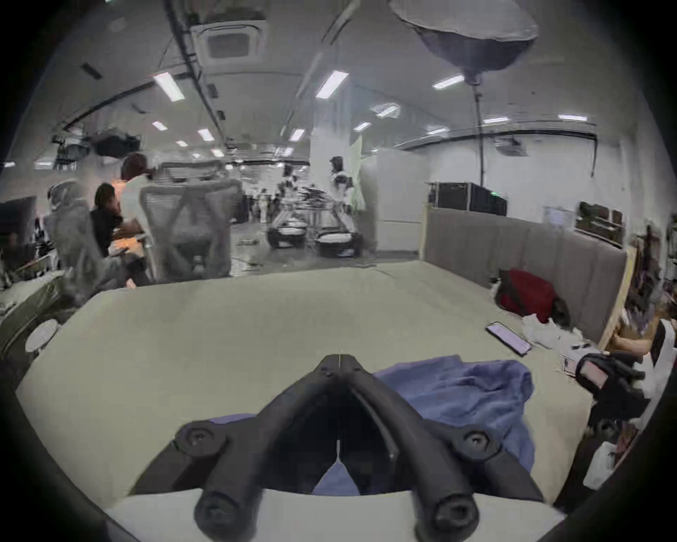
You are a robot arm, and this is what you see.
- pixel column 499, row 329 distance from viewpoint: 48.6 cm
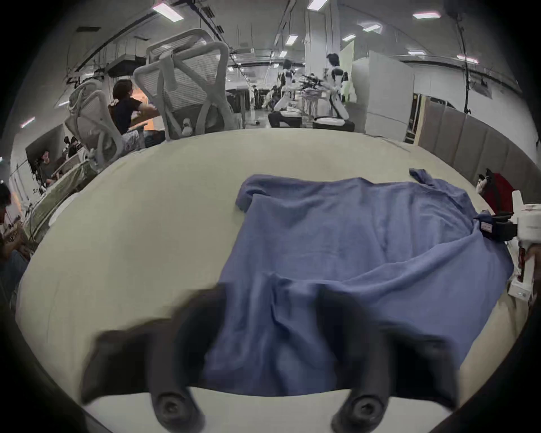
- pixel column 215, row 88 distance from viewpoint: 59.8 cm
